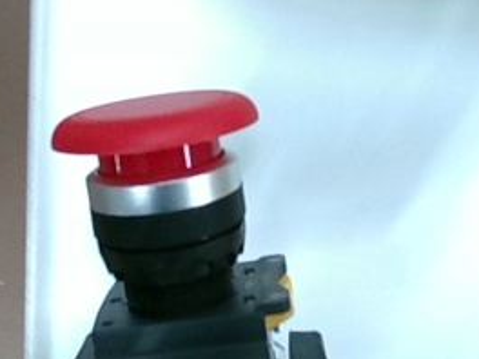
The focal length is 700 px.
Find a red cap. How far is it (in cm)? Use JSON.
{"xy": [160, 127], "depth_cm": 12.9}
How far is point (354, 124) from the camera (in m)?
0.295
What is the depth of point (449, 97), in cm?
28.8
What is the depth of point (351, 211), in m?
0.302
